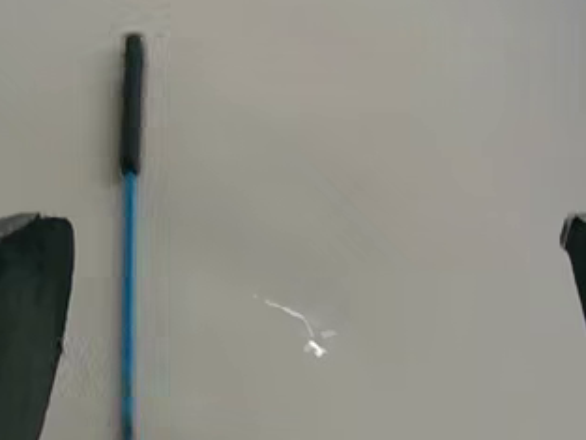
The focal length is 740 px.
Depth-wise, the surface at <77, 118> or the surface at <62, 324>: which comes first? the surface at <62, 324>
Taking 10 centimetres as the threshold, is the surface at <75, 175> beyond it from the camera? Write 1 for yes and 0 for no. 1
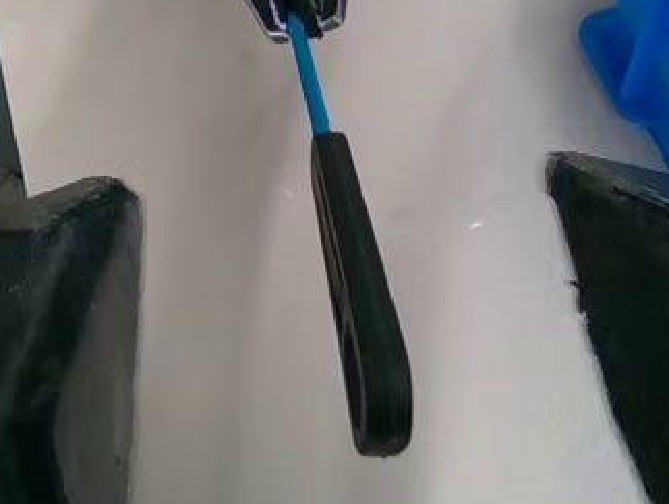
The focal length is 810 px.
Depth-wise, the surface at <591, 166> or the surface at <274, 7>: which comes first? the surface at <591, 166>
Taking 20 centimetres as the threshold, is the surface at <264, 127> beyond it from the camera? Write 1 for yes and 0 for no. 1
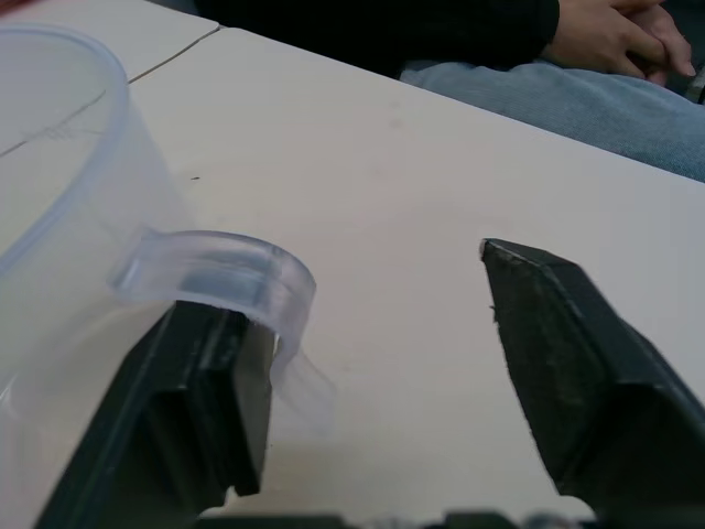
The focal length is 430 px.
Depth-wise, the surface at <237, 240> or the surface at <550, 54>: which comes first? the surface at <237, 240>
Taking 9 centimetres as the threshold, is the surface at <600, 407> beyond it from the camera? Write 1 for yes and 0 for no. 0
